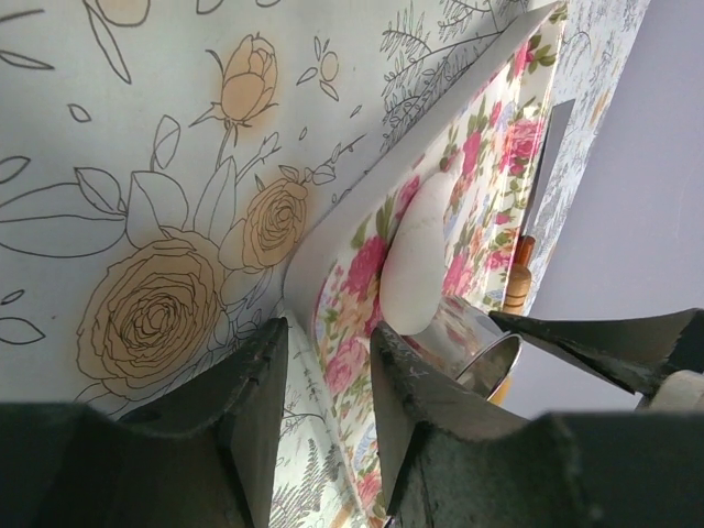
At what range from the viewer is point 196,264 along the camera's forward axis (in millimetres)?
110

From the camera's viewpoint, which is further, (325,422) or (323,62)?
(325,422)

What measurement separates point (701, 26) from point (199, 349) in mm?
754

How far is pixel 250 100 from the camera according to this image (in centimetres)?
10.6

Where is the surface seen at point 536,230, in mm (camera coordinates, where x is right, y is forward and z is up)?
(207, 541, 38)

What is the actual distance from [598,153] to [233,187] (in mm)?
729

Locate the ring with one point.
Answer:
(473, 350)

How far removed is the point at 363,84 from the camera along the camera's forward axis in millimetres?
141

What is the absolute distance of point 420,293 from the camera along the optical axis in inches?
8.00

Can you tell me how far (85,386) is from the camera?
0.096 metres

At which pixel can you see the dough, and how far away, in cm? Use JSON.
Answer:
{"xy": [415, 265], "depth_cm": 19.5}

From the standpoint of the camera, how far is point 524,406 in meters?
0.921

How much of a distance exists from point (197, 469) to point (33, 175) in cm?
5.4

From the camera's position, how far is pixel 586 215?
2.446 ft

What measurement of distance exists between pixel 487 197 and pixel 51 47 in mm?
262

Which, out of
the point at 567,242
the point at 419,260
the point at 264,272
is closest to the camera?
the point at 264,272

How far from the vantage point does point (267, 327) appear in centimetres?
13.1

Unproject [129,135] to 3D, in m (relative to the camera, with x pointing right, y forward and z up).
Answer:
(-0.040, 0.084, 0.023)

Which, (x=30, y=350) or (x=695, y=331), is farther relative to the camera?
(x=695, y=331)
